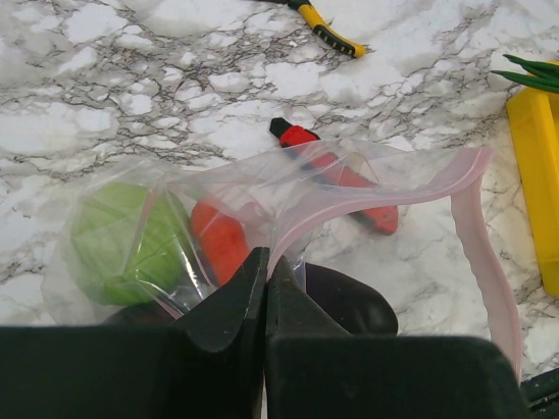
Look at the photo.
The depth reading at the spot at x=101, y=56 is 39.2 cm.
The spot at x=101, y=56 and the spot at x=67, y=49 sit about 3.2 cm from each other.
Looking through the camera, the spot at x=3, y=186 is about 35.4 cm away.
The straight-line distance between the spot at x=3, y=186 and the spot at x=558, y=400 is 57.0 cm.
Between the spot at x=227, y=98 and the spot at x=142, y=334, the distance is 39.1 cm.
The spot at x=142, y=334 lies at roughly 3.3 cm from the camera.
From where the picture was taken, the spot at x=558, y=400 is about 39.4 cm away.
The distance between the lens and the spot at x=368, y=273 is 38.8 cm.
